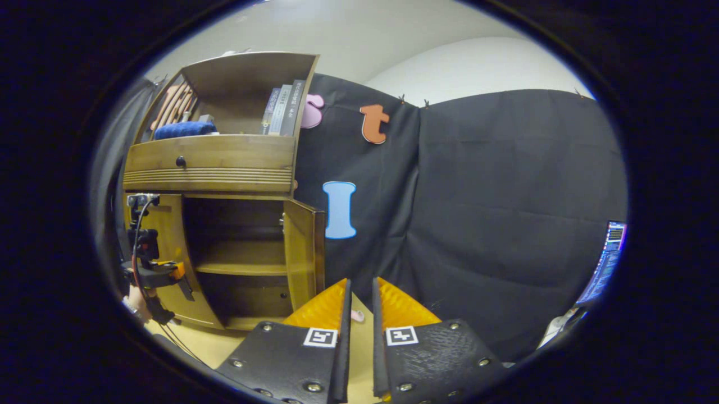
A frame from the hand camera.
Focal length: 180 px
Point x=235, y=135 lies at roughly 30.1 centimeters from the camera.
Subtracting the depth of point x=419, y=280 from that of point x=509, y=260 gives -39.8 centimeters.
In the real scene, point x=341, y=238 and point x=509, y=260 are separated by 78.0 centimeters, point to point.
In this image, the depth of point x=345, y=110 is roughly 81.4 centimeters.
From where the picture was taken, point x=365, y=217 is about 90.3 centimeters away.
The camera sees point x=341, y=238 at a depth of 86.5 centimeters.
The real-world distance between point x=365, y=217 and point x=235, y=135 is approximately 71.8 centimeters.
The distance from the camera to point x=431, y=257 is 86.9 centimeters.
